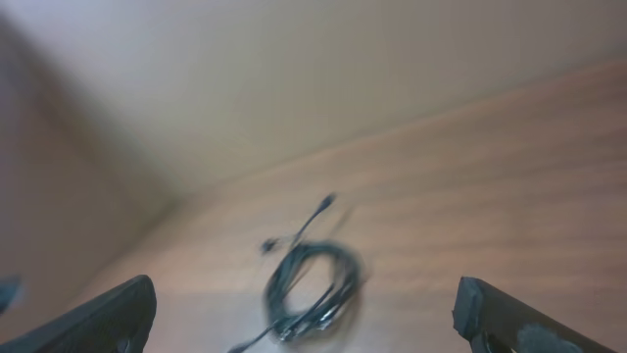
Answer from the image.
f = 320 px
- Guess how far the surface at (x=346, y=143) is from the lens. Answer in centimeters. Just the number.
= 69.4
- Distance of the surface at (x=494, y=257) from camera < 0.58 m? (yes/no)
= yes
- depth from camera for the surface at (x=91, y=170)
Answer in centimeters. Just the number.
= 91.0
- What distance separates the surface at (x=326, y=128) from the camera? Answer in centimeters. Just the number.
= 70.4
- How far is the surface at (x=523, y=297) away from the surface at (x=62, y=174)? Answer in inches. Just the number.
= 41.0
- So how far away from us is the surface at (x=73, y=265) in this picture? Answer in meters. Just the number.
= 0.824
